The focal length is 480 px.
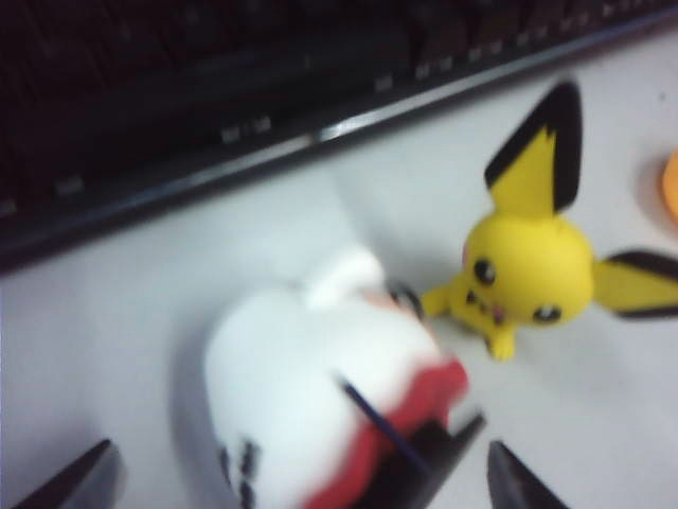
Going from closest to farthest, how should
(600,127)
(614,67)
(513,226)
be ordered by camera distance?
1. (513,226)
2. (600,127)
3. (614,67)

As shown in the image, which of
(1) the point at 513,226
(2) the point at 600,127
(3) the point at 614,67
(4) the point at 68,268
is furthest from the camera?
(3) the point at 614,67

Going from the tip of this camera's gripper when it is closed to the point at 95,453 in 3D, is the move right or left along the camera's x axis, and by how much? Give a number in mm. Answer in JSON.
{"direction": "left", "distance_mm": 36}

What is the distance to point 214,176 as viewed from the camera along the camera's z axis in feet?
0.426

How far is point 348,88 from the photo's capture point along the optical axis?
0.143 m

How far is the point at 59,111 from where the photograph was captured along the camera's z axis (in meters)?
0.110

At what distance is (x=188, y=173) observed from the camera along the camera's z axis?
127mm

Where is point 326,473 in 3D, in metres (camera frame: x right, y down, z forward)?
(-0.004, 0.042, 0.094)

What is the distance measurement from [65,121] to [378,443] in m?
0.100

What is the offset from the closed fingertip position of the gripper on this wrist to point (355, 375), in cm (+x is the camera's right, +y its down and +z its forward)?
(1.1, -1.3, 0.5)

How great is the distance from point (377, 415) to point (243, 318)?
1.50 inches

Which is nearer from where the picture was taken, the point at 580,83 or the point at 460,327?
the point at 460,327

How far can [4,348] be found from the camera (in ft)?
0.388

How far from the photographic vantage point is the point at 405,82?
0.500ft

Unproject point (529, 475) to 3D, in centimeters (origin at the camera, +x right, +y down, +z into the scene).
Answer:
(3.2, 3.9, 8.5)

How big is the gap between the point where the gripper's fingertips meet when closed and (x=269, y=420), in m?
0.008

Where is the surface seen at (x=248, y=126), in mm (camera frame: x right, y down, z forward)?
(-27, -36, 133)

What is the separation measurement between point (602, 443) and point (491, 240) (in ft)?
0.241

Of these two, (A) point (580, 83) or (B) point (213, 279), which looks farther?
(A) point (580, 83)

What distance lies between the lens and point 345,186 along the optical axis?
0.159 metres

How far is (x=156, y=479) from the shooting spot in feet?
0.368

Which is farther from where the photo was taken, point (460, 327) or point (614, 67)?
point (614, 67)

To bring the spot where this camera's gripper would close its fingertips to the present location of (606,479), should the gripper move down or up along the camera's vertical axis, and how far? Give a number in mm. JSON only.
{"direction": "down", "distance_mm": 24}

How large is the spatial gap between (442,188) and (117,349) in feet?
0.367

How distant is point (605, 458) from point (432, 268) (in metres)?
0.071

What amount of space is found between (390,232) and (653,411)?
9.5cm

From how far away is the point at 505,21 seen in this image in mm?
159
